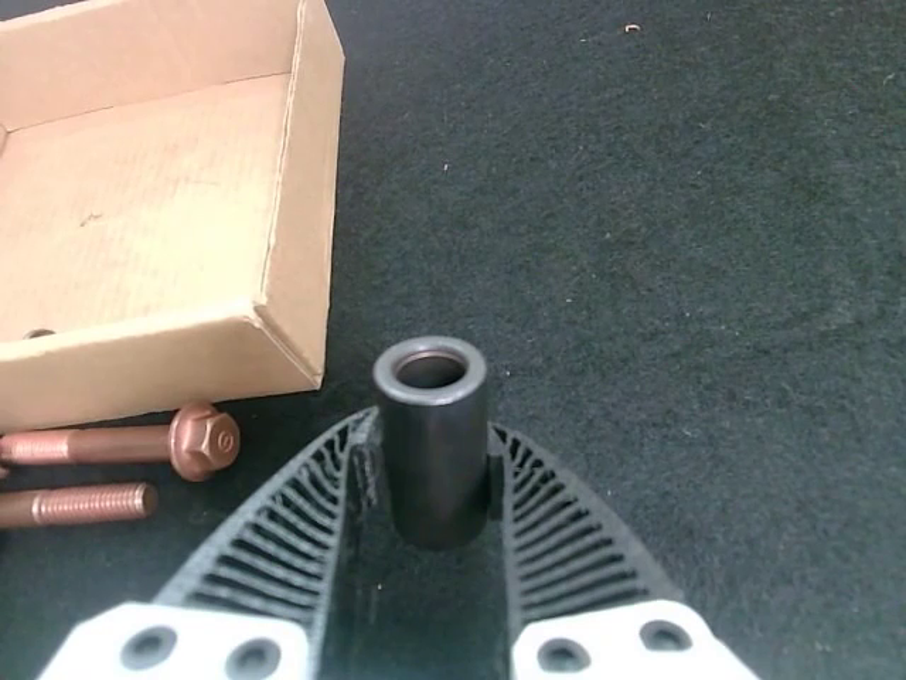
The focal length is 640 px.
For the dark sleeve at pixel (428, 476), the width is 2 centimeters.
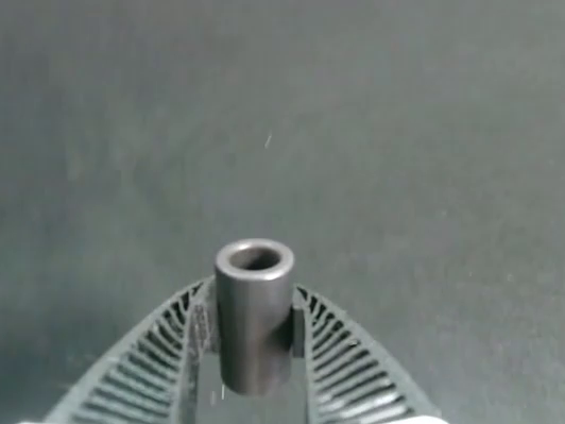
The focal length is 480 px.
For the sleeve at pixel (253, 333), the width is 2 centimeters.
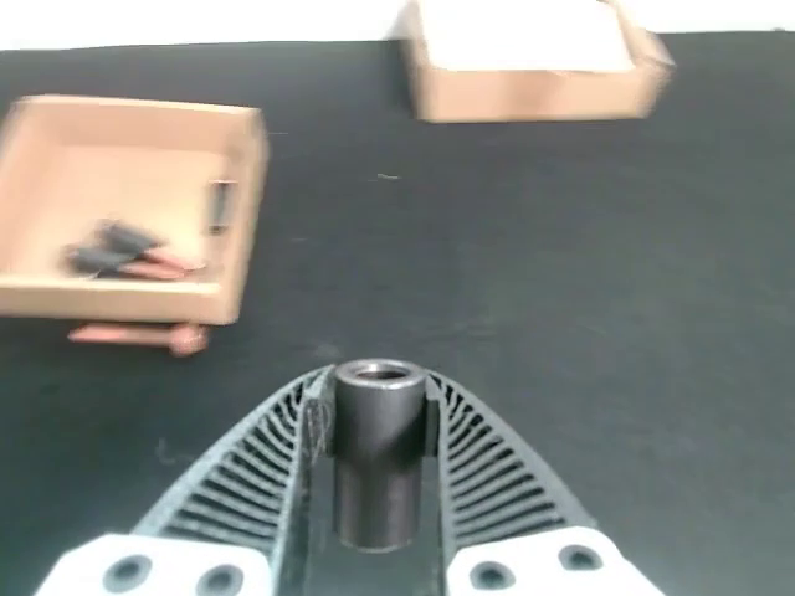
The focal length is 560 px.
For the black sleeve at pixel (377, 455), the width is 2 centimeters.
